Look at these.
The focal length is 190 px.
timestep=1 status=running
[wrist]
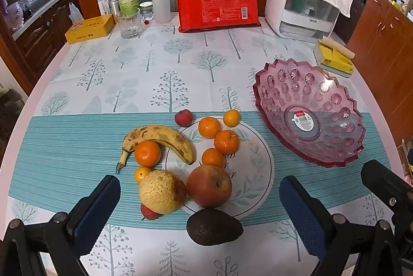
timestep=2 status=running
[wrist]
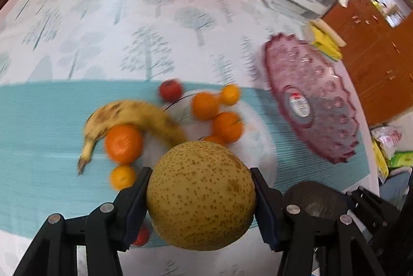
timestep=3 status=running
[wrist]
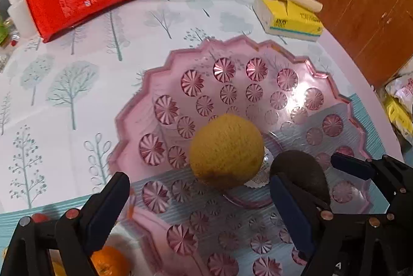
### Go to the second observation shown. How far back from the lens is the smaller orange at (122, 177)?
The camera is separated from the smaller orange at (122, 177) by 18.4 cm.

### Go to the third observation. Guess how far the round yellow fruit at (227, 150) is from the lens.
From where the picture was taken, the round yellow fruit at (227, 150) is about 14.4 cm away.

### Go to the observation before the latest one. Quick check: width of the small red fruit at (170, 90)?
The real width of the small red fruit at (170, 90) is roughly 3.4 cm.

